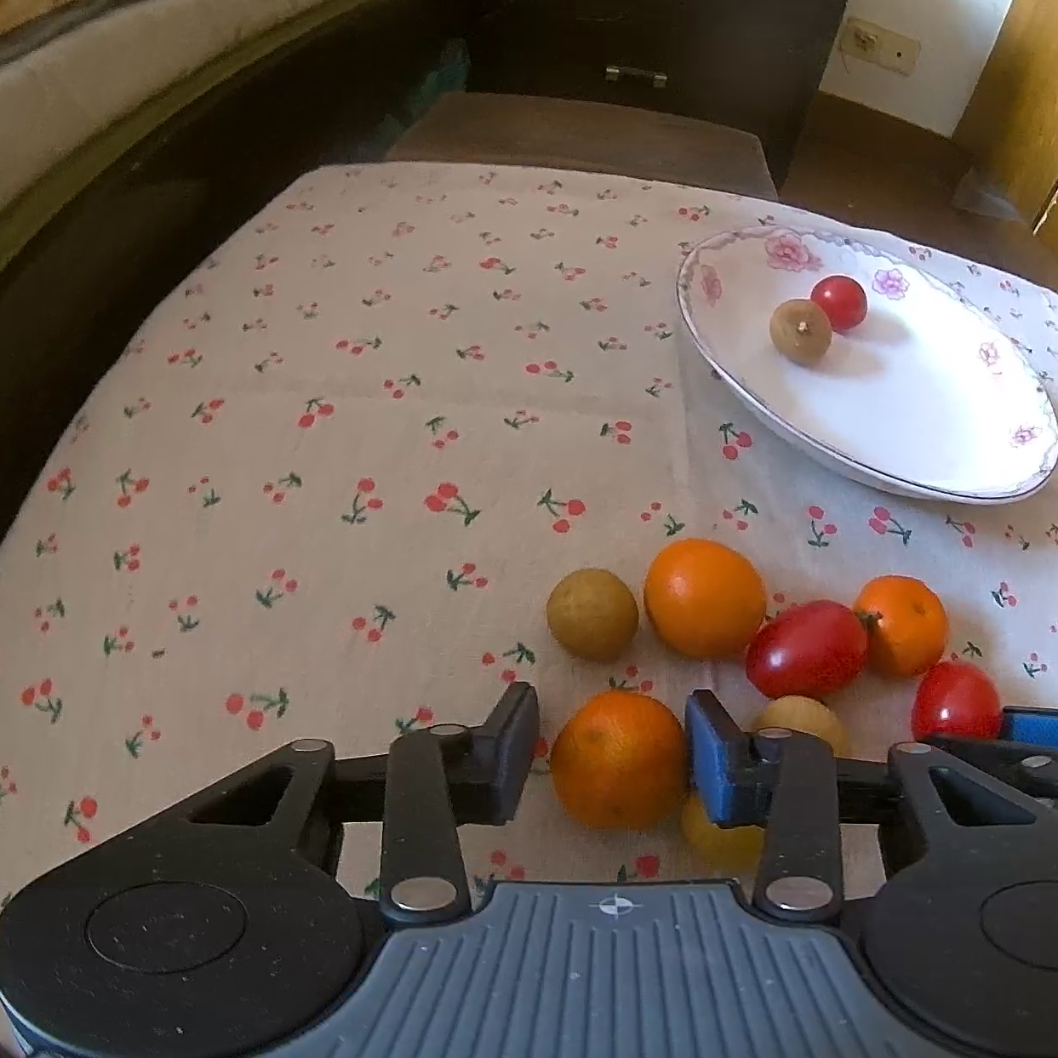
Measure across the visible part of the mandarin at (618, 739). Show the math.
Physical size ≈ 3.3 cm
Edge pixels: (618, 689), (618, 831)
Size in pixels = 831 - 689 = 142 px
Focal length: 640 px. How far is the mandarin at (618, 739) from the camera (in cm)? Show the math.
Distance from the camera = focal length · physical size / size in pixels = 640 · 3.3 / 142 = 14.9 cm
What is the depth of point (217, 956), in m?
0.044
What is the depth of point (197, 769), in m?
0.142
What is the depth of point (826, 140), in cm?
111.1
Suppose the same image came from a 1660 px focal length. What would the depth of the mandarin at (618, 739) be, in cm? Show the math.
Distance from the camera = focal length · physical size / size in pixels = 1660 · 3.3 / 142 = 38.6 cm
